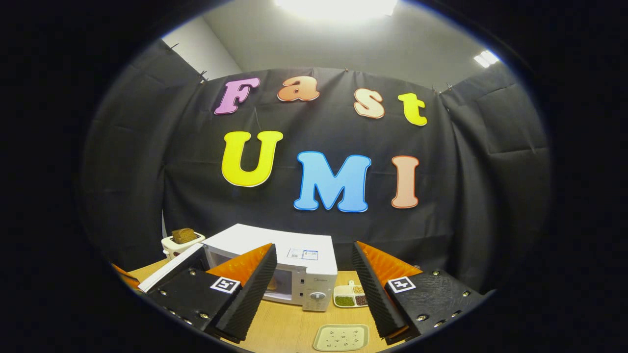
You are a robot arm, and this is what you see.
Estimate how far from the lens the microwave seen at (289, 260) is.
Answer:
Its depth is about 0.365 m.
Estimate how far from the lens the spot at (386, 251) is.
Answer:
Its depth is about 0.643 m.
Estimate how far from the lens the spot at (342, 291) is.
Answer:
Its depth is about 0.444 m.
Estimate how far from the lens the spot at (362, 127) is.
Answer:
Its depth is about 0.717 m.
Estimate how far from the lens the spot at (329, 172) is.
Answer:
Its depth is about 0.693 m.
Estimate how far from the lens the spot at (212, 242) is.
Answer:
Its depth is about 0.371 m.
